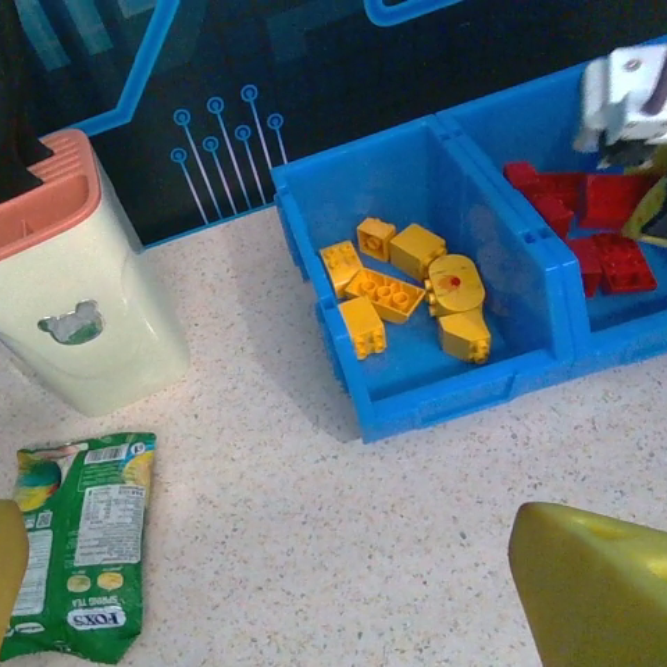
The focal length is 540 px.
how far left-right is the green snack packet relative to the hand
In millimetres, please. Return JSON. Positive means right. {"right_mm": -134}
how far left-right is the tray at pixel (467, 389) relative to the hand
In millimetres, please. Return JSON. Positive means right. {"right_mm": 138}
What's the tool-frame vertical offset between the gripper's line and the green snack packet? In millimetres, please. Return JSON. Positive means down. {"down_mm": 249}
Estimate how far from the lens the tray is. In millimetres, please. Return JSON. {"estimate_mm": 369}
